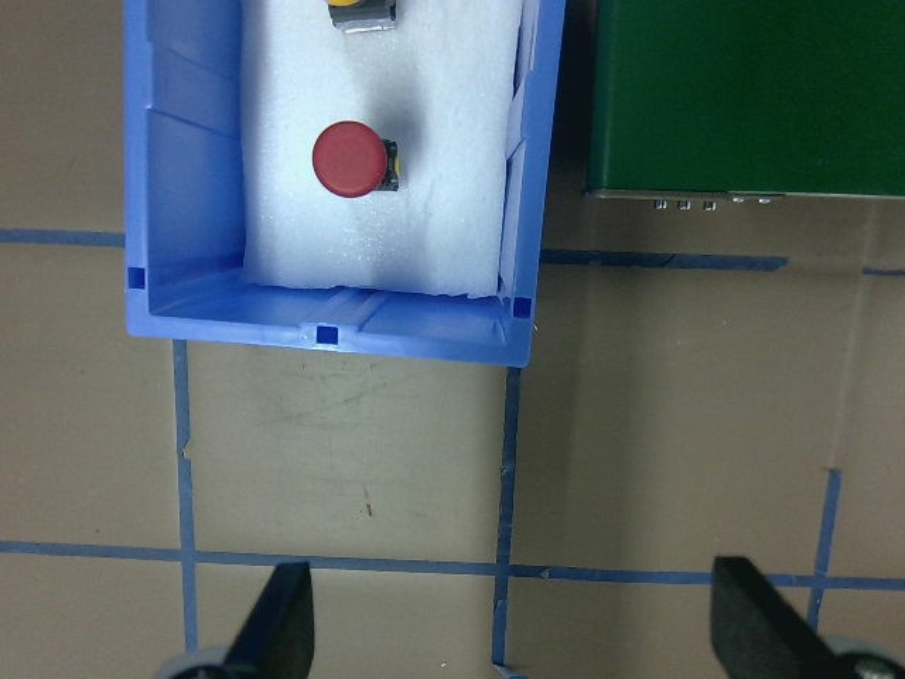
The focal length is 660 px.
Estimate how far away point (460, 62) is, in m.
0.397
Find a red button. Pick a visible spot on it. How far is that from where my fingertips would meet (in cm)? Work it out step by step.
Where the fingertips would meet: at (507, 577), depth ≈ 16.0 cm
Red button: at (348, 157), depth ≈ 33.4 cm
Forward = object depth - fingertip depth = 33.4 - 16.0 = 17.4 cm
Right of the fingertips ≈ -6.7 cm
Down from the fingertips ≈ -15.1 cm
Total distance = √(forward² + right² + down²) = √(17.4² + (-6.7)² + (-15.1)²) = 24.0 cm
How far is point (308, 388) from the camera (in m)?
0.472
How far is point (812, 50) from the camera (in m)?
0.358
